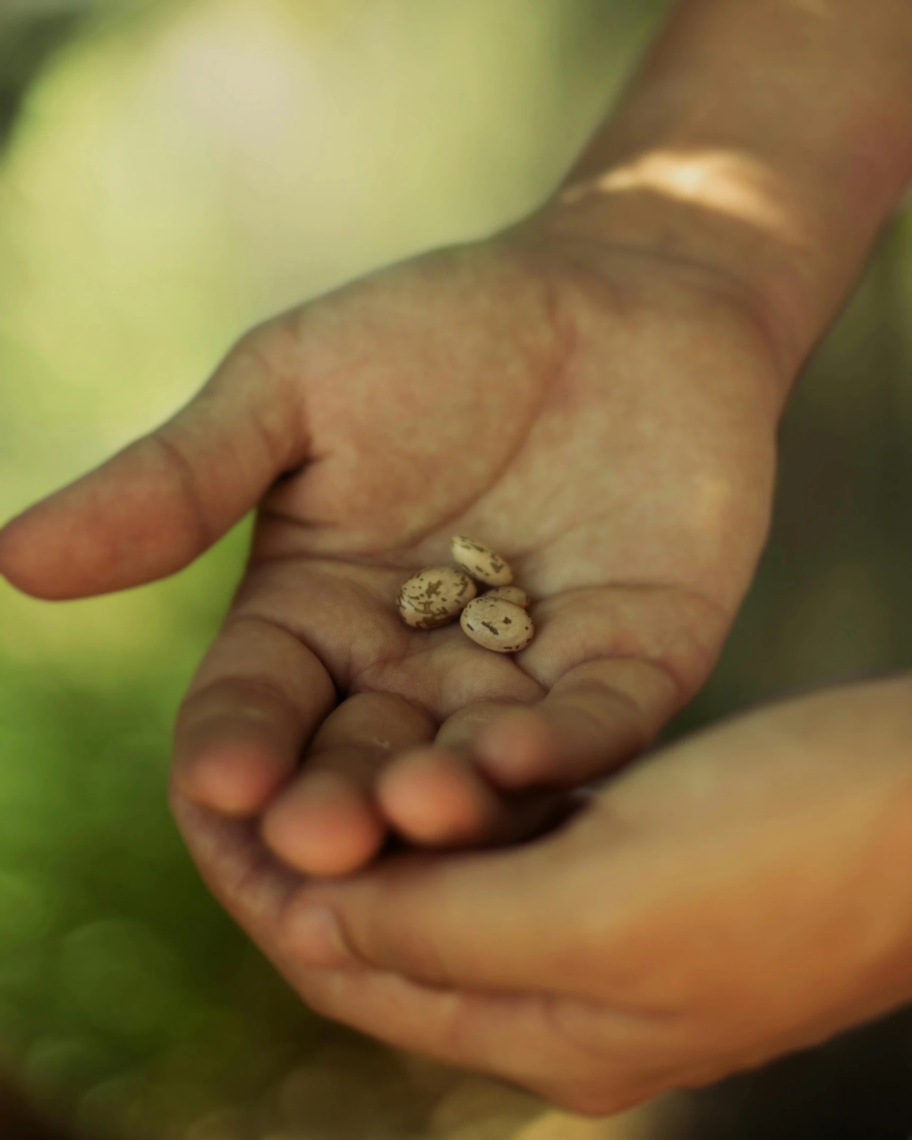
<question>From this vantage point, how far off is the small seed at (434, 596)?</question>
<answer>25.1 cm</answer>
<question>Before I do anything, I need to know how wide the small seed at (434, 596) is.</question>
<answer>0.9 cm</answer>
